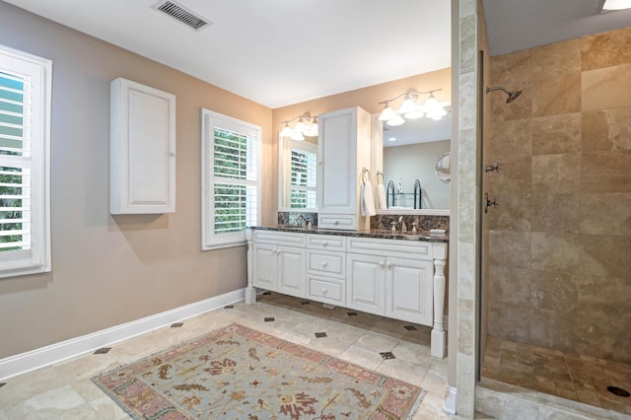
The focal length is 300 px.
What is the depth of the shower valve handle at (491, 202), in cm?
212.7
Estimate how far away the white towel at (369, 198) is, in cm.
312.1
